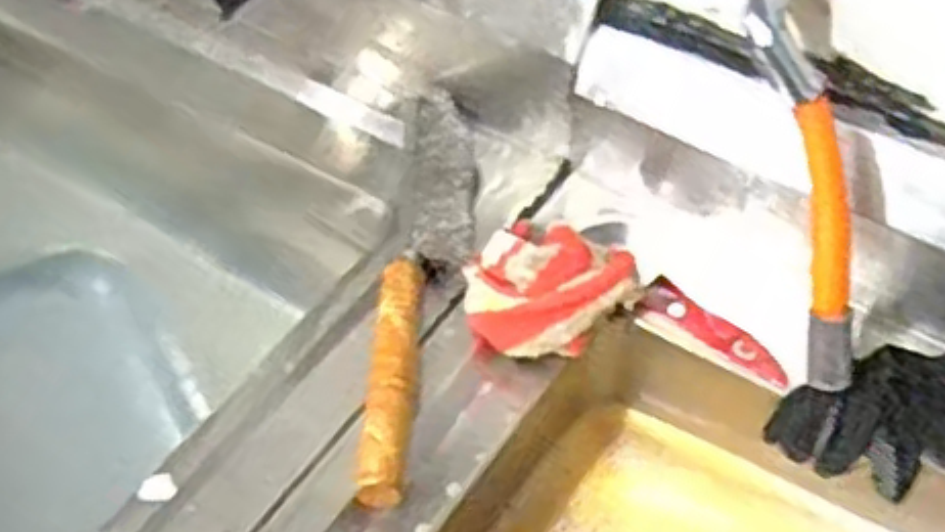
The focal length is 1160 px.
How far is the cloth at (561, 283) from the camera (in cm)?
68.7
